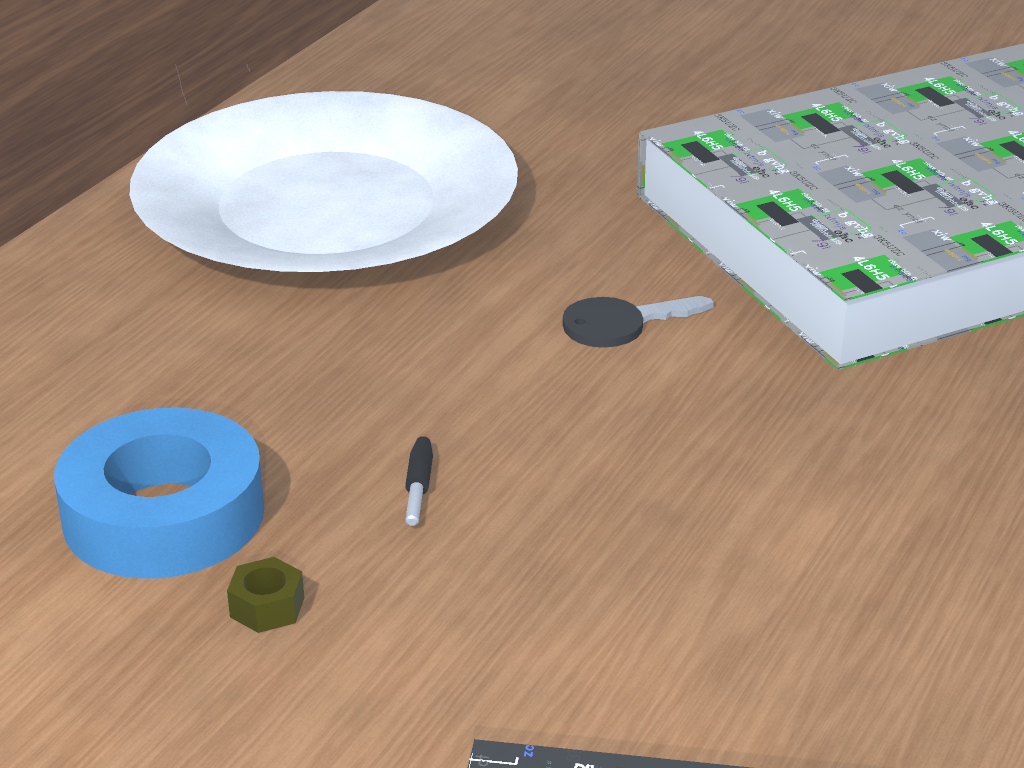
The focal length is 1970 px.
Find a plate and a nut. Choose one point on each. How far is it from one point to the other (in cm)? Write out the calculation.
Plate: at (323, 181), depth ~ 77.5 cm
Nut: at (265, 594), depth ~ 57.0 cm
Difference in the image plane ~ 14.1 cm
Depth difference = 77.5 - 57.0 = 20.5 cm
Straight-line distance = sqrt(difference in the image plane**2 + depth difference**2) = sqrt(14.1**2 + 20.5**2) = 24.9 cm
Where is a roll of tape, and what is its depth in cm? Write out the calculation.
Position in the image: (167, 521)
Edges: (58, 505), (261, 480)
Size in pixels = sqrt((261 - 58)**2 + (505 - 480)**2) = 205 px
Actual size ~ 6.0 cm
Depth = focal length * actual size / size in pixels = 1970 * 6.0 / 205 = 57.7 cm
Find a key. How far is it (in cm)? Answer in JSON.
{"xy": [622, 318], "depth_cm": 68.9}
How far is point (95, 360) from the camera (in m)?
0.68
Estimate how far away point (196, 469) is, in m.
0.61
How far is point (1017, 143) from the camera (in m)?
0.75
